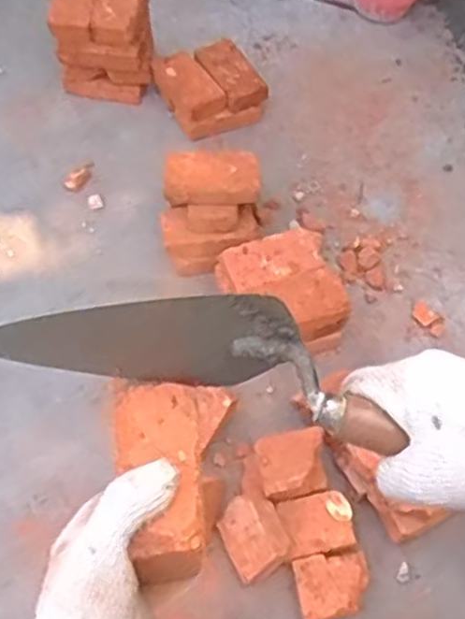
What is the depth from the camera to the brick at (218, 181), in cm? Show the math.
Opposite edges: (163, 178), (260, 177)
True span parallel to the image plane ≈ 20.6 cm
Apparent span = √((260 − 163)² + (178 − 177)²) = 97 px
Focal length ≈ 740 px
Depth = focal length × true span ÷ apparent span = 740 × 20.6 ÷ 97 = 157.2 cm
